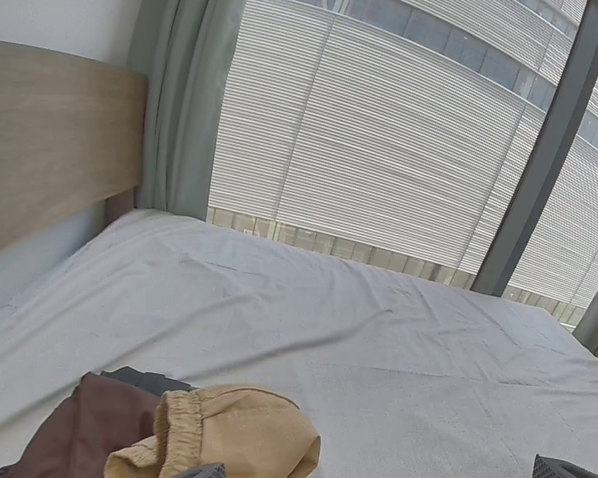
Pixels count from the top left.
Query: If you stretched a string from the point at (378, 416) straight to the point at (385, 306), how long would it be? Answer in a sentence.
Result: They're about 47.4cm apart.
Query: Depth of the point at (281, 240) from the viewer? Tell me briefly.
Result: 143.5cm, roughly.
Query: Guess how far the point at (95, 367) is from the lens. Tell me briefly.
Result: Maybe 49.0cm.
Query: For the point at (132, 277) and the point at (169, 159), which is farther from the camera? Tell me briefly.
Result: The point at (169, 159), by depth.
